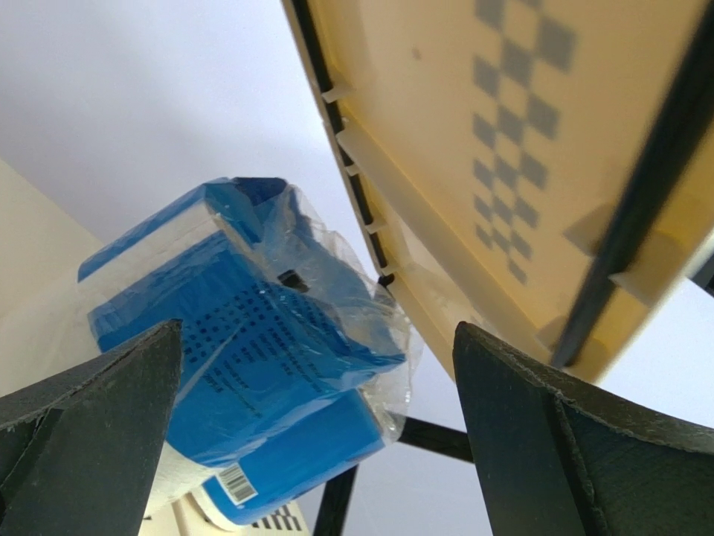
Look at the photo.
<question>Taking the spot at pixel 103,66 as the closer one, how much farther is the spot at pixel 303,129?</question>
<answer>168 millimetres.</answer>
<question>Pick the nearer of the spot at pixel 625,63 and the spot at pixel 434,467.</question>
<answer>The spot at pixel 625,63.</answer>
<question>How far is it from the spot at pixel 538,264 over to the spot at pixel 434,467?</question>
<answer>668 millimetres.</answer>
